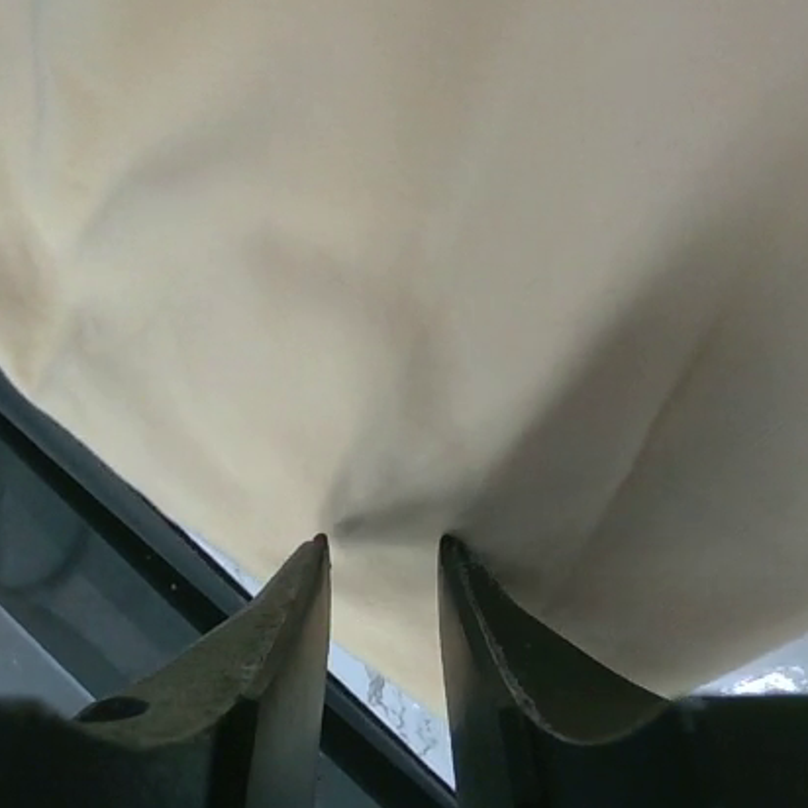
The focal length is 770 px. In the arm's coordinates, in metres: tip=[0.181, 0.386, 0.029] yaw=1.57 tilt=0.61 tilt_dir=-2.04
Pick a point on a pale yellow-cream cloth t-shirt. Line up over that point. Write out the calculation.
Pale yellow-cream cloth t-shirt: at (620, 283)
Spot straight below the gripper: (401, 539)
Gap right in the image: about 0.034 m
Gap up in the image: about 0.060 m
Image right, in the arm's axes = (cos(yaw), sin(yaw)) = (cos(1.57), sin(1.57)) = (0.001, 1.000)
Image up, in the arm's axes = (-sin(yaw), cos(yaw)) = (-1.000, 0.001)
Move = gap right * image right + gap up * image up = 0.034 * (0.001, 1.000) + 0.060 * (-1.000, 0.001) = (-0.060, 0.034) m
New position = tip + move = (0.181, 0.386) + (-0.060, 0.034) = (0.121, 0.420) m
Length of the move = sqrt((-0.060)^2 + 0.034^2) = 0.069 m
Lined up to begin with (within 0.02 m)? 0.069 >= 0.02, so no
